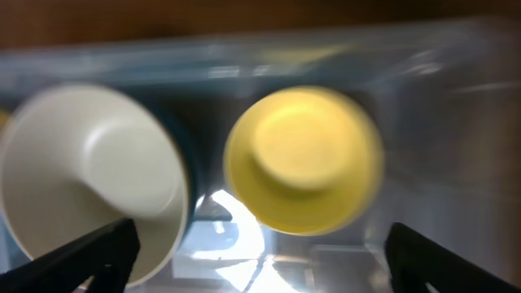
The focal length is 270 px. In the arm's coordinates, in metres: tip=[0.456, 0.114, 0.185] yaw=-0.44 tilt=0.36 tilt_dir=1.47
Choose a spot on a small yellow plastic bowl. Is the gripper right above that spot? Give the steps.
Small yellow plastic bowl: at (304, 158)
Spot straight below the gripper: (279, 166)
Gap right in the image ≈ 0.023 m
Gap up in the image ≈ 0.009 m
Image right, in the arm's axes = (cos(yaw), sin(yaw)) = (cos(-0.44), sin(-0.44)) = (0.905, -0.426)
Image up, in the arm's axes = (-sin(yaw), cos(yaw)) = (0.426, 0.905)
Move = gap right × image right + gap up × image up = 0.023 × (0.905, -0.426) + 0.009 × (0.426, 0.905) = (0.025, -0.002) m
Goal = tip + move = (0.456, 0.114) + (0.025, -0.002) = (0.481, 0.112) m
Length of the move = √(0.025² + (-0.002)²) = 0.025 m
Lined up (within 0.02 m)? 0.025 ≥ 0.02, so no
